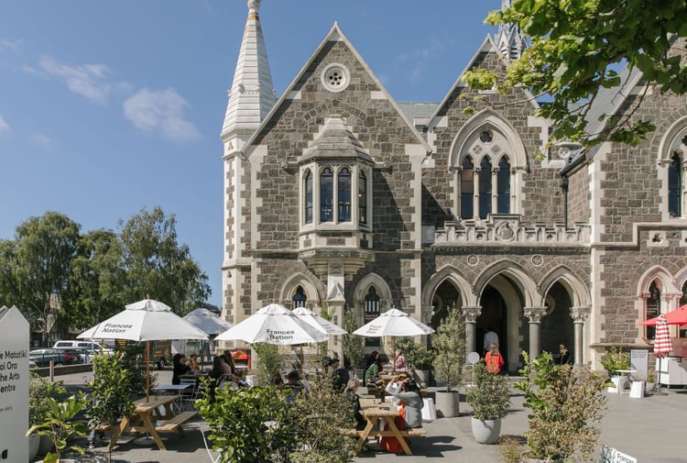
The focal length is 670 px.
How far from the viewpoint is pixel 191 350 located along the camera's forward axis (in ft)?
144

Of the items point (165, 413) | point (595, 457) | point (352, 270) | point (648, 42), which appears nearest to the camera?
point (648, 42)

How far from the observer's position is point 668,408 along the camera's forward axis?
16.6 metres

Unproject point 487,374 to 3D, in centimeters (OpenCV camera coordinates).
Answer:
(258, 256, 1194)

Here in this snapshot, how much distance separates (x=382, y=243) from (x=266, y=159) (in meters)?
4.95

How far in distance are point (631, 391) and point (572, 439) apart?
12.7 m

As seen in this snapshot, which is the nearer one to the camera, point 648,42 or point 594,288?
point 648,42

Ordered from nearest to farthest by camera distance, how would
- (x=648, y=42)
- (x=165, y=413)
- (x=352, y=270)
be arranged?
(x=648, y=42)
(x=165, y=413)
(x=352, y=270)

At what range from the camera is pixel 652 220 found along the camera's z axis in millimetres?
22953

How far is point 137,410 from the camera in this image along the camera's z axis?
11430 mm

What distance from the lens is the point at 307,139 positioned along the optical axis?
76.1 feet

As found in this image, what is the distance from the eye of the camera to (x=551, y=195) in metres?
25.6

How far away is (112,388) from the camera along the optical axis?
10016 mm

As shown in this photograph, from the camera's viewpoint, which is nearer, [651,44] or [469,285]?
[651,44]

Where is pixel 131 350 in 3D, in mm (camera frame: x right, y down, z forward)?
(-5013, 2815, 15758)

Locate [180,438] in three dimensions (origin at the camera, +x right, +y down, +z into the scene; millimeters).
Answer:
(-3100, 3947, 12711)

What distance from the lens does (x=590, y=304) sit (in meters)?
22.9

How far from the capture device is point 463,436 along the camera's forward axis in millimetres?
12805

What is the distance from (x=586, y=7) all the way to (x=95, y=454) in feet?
29.9

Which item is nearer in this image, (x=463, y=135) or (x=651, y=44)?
(x=651, y=44)

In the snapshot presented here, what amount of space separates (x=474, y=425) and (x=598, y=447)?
6.94 feet

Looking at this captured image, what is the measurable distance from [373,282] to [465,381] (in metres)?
4.42

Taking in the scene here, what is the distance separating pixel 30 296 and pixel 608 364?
141ft
